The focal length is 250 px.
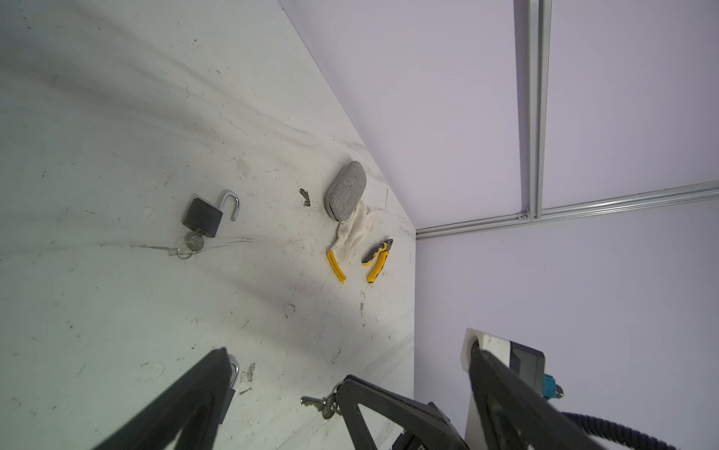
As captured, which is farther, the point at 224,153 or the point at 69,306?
the point at 224,153

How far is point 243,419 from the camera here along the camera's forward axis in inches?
10.95

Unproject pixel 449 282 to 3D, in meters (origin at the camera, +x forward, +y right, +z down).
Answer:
(0.877, 0.336, 0.199)

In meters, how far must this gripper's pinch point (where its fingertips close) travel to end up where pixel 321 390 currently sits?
0.357

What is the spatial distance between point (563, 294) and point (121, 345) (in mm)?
933

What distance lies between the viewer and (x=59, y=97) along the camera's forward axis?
19.2 centimetres

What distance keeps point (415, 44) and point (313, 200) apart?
34.9 centimetres

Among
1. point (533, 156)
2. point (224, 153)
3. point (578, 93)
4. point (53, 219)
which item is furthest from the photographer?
point (533, 156)

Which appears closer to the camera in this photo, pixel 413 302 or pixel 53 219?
pixel 53 219

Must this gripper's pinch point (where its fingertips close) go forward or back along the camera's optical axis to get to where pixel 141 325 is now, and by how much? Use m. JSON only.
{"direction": "forward", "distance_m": 0.120}

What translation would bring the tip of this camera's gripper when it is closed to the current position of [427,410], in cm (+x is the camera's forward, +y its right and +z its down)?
(10.3, 5.9, 8.7)

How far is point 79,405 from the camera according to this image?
0.178 metres

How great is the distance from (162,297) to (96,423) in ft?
0.286

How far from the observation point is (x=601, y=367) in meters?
0.612

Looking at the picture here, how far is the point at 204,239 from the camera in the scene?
0.272m

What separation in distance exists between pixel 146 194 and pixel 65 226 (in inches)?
2.30

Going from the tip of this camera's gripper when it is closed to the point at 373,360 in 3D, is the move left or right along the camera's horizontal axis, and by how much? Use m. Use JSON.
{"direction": "right", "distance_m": 0.045}

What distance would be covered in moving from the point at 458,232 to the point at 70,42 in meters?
0.975

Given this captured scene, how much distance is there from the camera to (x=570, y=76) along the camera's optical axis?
0.489m

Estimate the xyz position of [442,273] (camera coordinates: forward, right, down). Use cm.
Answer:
(90.5, 31.9, 17.5)

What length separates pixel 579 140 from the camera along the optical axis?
595 millimetres

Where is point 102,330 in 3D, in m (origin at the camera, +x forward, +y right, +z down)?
(0.193, -0.192, 0.078)

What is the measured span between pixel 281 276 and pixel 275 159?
16.1 centimetres

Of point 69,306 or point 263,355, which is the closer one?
point 69,306

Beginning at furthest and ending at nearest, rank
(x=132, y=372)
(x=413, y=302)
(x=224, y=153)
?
(x=413, y=302) > (x=224, y=153) > (x=132, y=372)

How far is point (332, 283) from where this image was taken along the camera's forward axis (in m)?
0.456

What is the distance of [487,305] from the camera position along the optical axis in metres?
0.790
